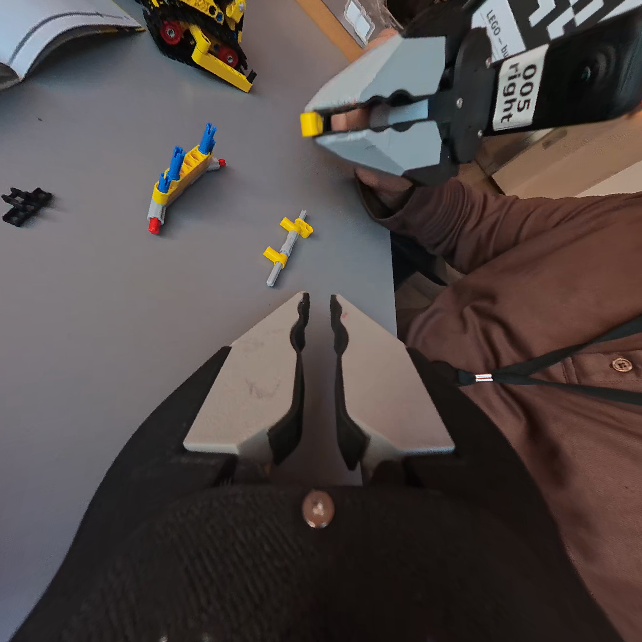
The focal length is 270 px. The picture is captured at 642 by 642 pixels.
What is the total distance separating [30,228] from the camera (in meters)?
0.11

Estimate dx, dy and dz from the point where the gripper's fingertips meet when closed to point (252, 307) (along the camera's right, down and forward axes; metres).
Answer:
(-0.041, 0.007, 0.011)

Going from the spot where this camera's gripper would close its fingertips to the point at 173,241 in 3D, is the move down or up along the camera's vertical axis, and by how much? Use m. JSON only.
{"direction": "up", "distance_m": 0.028}

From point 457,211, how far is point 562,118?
0.23 meters

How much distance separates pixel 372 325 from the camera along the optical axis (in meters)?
0.10

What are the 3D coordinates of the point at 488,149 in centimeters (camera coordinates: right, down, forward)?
(272.3, -277.8, 437.4)

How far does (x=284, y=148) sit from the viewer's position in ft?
0.81

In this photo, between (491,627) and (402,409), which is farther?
(402,409)

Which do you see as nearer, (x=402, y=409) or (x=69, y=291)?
(x=402, y=409)

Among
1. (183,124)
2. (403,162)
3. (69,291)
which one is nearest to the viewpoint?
(69,291)

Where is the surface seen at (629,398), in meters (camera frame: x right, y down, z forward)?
(0.263, 0.066, 0.230)

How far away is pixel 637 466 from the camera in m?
0.21

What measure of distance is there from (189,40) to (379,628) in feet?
1.05

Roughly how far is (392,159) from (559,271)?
0.28 metres

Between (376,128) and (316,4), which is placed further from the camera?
(316,4)

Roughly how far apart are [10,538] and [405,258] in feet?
1.55

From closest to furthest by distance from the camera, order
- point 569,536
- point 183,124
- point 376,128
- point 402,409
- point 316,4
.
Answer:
point 402,409 → point 376,128 → point 183,124 → point 569,536 → point 316,4

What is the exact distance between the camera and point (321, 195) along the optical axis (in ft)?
0.84

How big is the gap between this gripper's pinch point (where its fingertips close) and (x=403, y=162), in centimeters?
9.5

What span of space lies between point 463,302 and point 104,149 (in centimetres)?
39.2

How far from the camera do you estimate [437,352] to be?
324 mm

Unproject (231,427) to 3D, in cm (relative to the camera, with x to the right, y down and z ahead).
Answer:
(-2.3, 2.7, 6.8)

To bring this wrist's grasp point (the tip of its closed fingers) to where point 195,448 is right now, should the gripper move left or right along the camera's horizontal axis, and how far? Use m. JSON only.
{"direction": "left", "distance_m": 0.029}

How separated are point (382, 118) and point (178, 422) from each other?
220 mm

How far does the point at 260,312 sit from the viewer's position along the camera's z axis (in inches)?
6.50

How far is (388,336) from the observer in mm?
100

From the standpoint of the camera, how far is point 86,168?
0.439 ft
